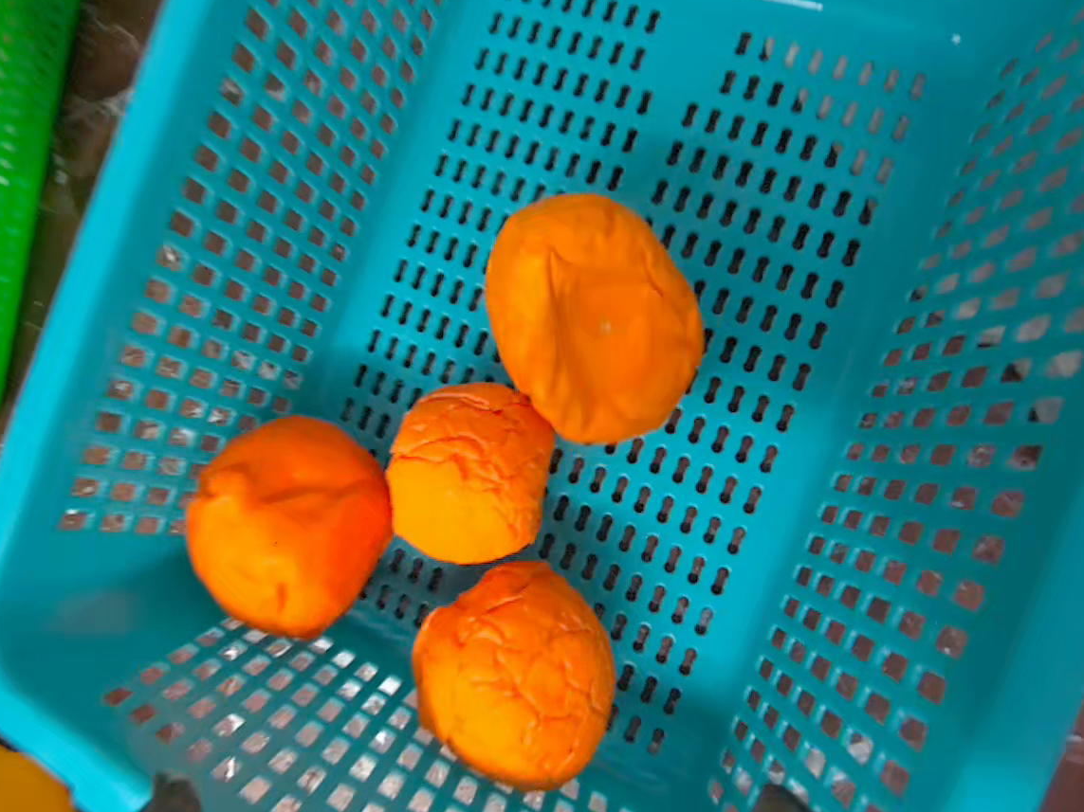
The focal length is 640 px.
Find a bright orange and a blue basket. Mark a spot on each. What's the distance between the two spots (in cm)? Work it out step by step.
Bright orange: at (290, 506), depth ≈ 20.7 cm
Blue basket: at (947, 107), depth ≈ 22.6 cm
Offset in the image plane ≈ 26.1 cm
Depth offset = 22.6 - 20.7 = 1.9 cm
Distance = √(offset in the image plane² + depth offset²) = √(26.1² + 1.9²) = 26.2 cm
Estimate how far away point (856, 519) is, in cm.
20.2
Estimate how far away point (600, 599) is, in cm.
24.4
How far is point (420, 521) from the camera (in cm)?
21.0
